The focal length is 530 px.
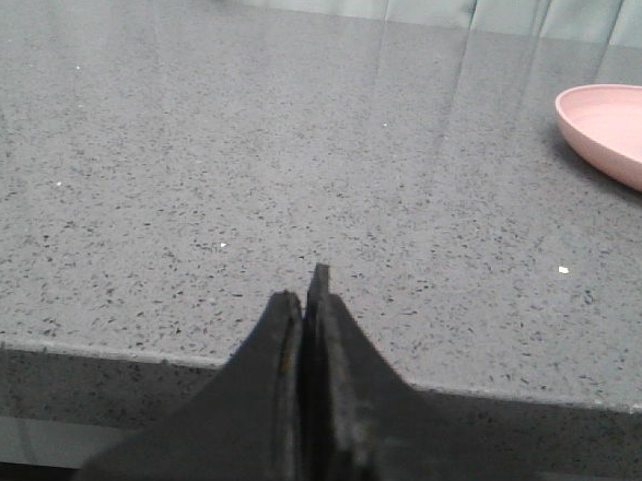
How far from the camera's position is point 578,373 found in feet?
0.660

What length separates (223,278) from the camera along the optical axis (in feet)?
0.737

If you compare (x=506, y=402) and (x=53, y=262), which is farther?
(x=53, y=262)

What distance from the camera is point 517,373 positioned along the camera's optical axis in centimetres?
19.8

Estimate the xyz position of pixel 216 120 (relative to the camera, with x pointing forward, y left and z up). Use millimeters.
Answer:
(368, 73, 83)

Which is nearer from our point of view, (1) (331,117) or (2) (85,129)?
(2) (85,129)

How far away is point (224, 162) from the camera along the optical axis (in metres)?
0.316

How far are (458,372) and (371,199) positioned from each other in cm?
12.4

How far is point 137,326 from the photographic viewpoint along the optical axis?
0.197 m

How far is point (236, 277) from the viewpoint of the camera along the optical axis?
22.6 cm

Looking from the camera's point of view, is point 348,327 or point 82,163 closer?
point 348,327

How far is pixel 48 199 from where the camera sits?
0.262 m

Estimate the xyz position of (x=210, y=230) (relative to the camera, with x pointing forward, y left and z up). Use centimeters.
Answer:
(25.4, 5.2, 0.5)

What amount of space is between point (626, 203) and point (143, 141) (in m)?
0.292

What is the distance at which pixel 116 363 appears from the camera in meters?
0.185

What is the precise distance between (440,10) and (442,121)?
1.223ft
